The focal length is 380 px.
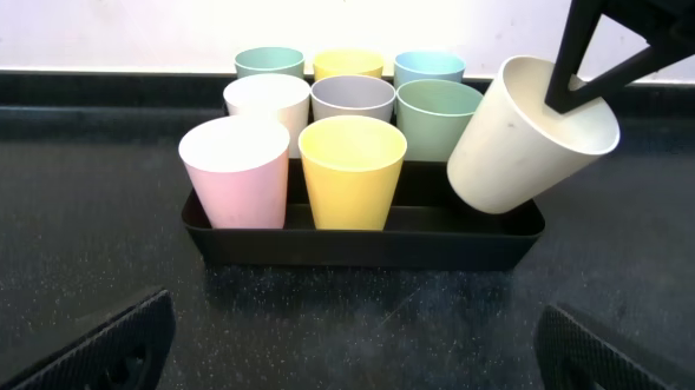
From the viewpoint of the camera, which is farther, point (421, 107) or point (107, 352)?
point (421, 107)

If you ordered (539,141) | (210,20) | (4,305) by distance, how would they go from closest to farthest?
1. (539,141)
2. (4,305)
3. (210,20)

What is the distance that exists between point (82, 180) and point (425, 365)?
35.7 cm

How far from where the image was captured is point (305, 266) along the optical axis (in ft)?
0.938

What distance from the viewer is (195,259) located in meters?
0.289

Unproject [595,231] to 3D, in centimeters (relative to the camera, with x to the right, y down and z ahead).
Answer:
(21.0, 3.1, 32.8)

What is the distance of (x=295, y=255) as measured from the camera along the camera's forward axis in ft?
0.897

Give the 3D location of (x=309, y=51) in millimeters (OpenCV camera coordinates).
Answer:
(-45, -170, 453)

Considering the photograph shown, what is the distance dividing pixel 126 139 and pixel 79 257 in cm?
18.7

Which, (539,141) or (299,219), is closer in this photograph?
(539,141)

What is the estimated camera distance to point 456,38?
1.477 feet

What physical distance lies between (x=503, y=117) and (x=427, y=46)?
0.265m

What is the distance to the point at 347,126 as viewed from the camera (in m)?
0.296

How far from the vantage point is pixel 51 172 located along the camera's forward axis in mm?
375

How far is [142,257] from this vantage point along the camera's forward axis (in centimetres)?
28.9

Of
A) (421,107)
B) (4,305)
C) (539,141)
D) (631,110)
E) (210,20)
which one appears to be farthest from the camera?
(631,110)

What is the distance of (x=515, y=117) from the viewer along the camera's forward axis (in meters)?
0.216

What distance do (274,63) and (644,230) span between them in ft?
1.244

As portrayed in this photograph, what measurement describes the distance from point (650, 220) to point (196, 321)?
38.3cm

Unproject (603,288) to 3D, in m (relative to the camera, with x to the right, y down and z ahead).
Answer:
(0.184, 0.067, 0.278)

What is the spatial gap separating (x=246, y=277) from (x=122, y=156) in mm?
233

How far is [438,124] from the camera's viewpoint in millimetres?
307

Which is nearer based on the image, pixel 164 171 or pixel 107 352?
pixel 107 352
